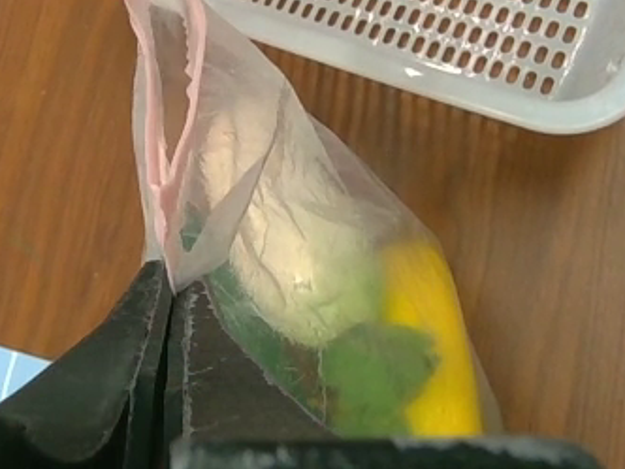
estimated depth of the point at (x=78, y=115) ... 0.506 metres
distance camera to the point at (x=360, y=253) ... 0.281 metres
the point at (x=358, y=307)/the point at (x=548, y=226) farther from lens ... The point at (x=548, y=226)
